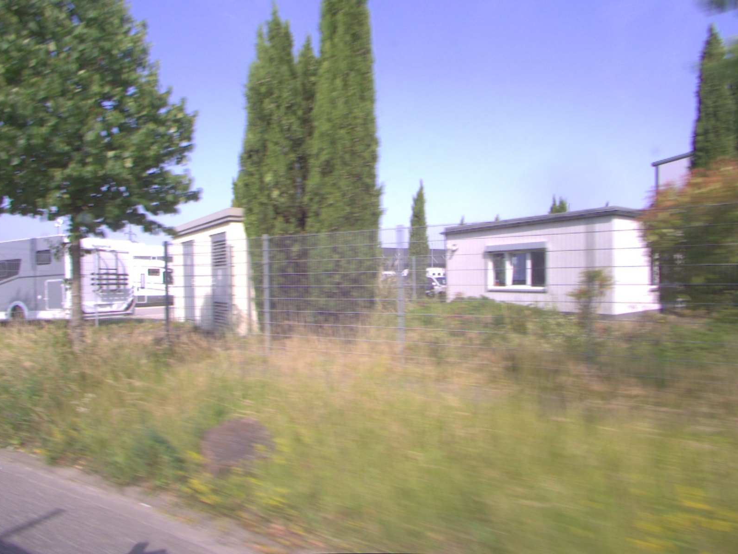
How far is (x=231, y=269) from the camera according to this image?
9631 mm

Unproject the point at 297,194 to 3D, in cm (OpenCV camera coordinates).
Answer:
(-136, -149, 857)

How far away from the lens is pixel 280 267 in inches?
326

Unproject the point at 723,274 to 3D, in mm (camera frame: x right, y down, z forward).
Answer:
(4029, -24, 5164)

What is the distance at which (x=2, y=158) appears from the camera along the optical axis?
173 inches

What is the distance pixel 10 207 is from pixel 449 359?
5728mm

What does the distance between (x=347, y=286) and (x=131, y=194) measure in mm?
3708

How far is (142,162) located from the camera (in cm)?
488

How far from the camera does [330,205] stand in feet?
26.2

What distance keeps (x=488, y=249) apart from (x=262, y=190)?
9.16 metres

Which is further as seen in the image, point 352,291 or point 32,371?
point 352,291

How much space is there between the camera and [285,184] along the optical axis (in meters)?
8.34

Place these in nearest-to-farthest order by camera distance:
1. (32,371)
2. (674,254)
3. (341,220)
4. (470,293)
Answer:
(32,371), (674,254), (341,220), (470,293)

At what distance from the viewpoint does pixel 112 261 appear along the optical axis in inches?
573

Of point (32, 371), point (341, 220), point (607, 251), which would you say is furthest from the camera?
point (607, 251)

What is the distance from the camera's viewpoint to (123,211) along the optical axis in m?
5.31

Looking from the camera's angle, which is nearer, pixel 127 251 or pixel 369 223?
pixel 369 223

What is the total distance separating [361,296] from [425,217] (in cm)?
1416

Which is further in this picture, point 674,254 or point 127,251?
point 127,251

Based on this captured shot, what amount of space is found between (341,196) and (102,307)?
1027 centimetres

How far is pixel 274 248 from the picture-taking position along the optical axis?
27.4 feet

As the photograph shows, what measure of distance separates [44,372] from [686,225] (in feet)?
26.9

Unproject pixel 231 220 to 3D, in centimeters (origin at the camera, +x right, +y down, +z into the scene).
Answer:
(-295, -115, 972)
